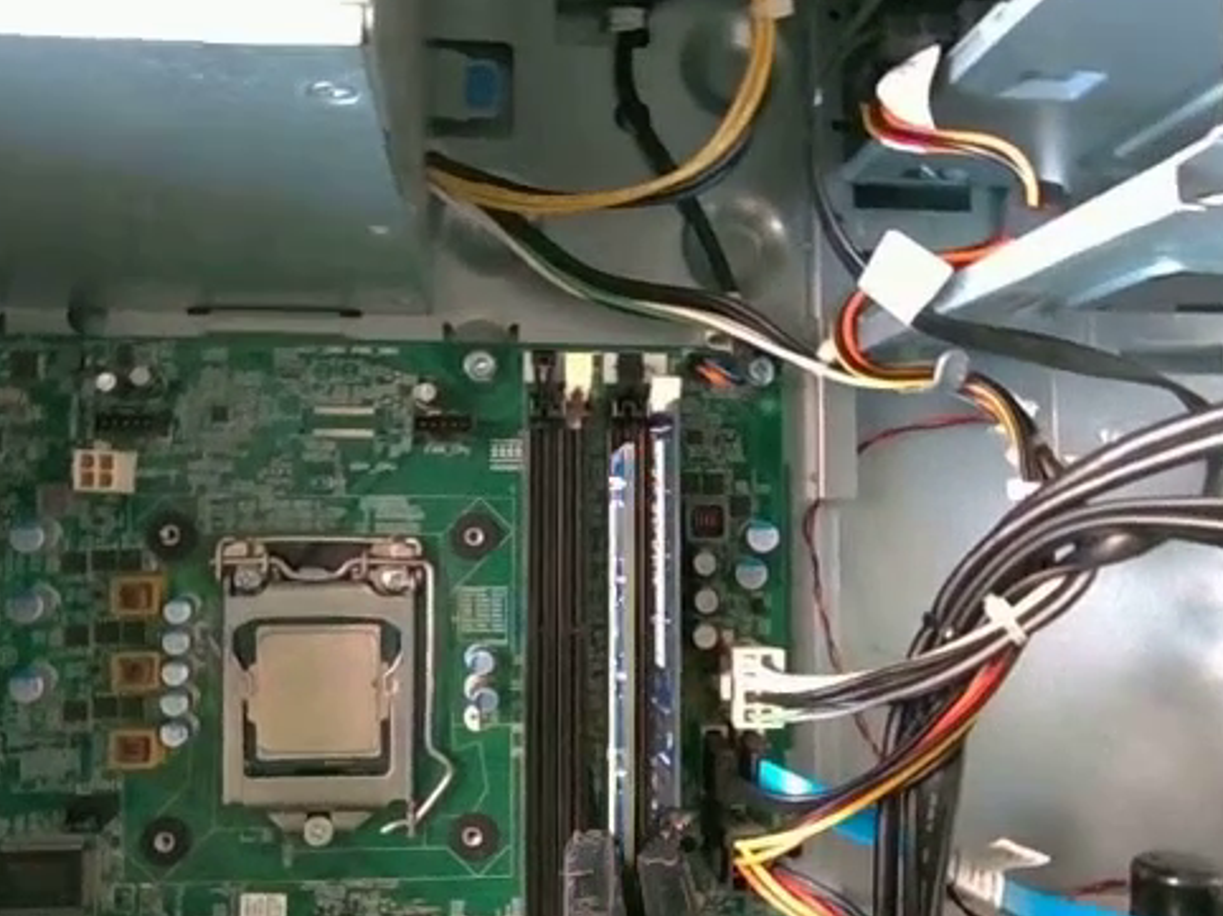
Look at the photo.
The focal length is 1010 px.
> What's the as-the-crow-flies distance from the motherboard @ (222,633) to the CPU socket @ (328,615)?
A: 0.4 centimetres
B: 0.7 centimetres
C: 2.7 centimetres
D: 1.4 centimetres
C
> How much is the width of the CPU socket?
A: 8.9 centimetres
B: 5.0 centimetres
C: 15.7 centimetres
B
> Report the depth value at the motherboard.
A: 24.7 centimetres
B: 100.9 centimetres
C: 39.5 centimetres
D: 63.1 centimetres
A
